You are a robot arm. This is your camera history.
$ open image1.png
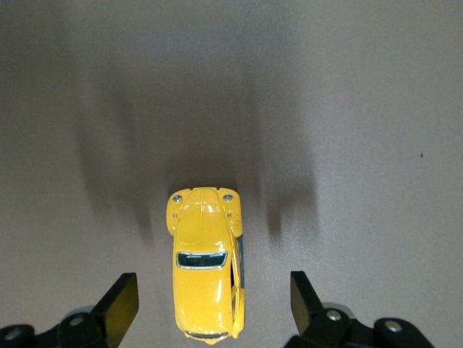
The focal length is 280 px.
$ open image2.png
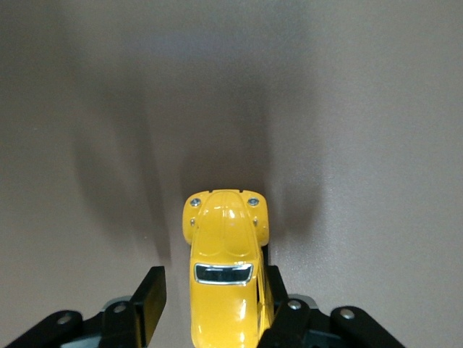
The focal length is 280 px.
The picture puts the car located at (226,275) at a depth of 13 cm.
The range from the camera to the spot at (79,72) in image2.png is 16 cm.
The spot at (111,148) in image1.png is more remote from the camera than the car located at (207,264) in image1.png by 3 cm.
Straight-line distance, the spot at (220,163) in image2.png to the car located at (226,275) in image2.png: 6 cm.
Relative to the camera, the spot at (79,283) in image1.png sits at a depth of 20 cm.
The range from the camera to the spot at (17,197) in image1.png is 20 cm.
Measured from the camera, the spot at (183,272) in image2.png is 18 cm away.
